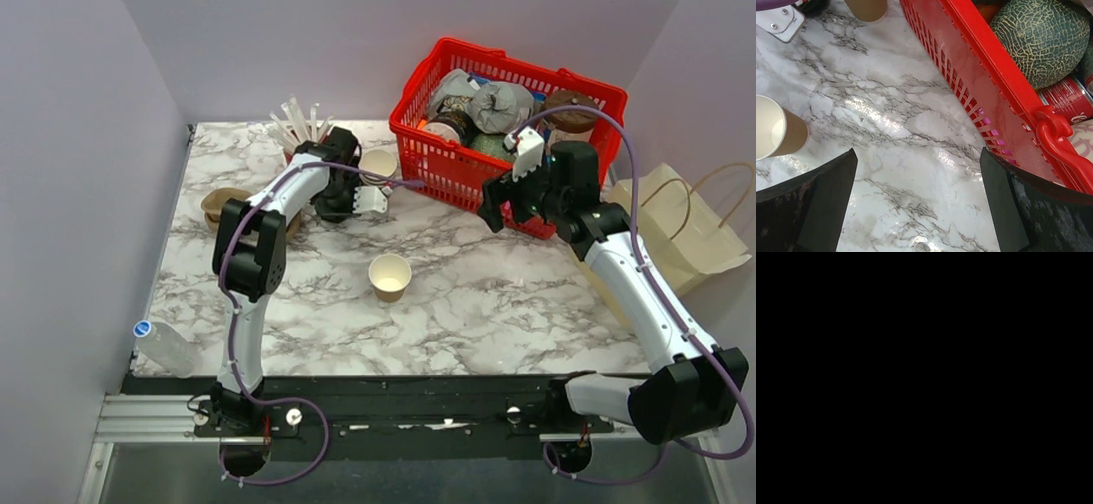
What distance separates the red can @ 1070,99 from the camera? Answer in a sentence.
The red can @ 1070,99 sits about 0.280 meters away.
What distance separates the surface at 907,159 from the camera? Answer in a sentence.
The surface at 907,159 sits about 0.368 meters away.
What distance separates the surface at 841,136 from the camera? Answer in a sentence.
The surface at 841,136 sits about 0.372 meters away.
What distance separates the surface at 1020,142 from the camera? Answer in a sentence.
The surface at 1020,142 sits about 0.212 meters away.
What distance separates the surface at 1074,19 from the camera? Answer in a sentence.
The surface at 1074,19 sits about 0.230 meters away.
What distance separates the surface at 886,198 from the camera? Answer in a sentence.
The surface at 886,198 sits about 0.358 meters away.
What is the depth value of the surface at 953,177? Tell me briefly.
Looks like 0.365 meters.
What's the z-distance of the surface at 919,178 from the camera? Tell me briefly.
About 0.364 meters.
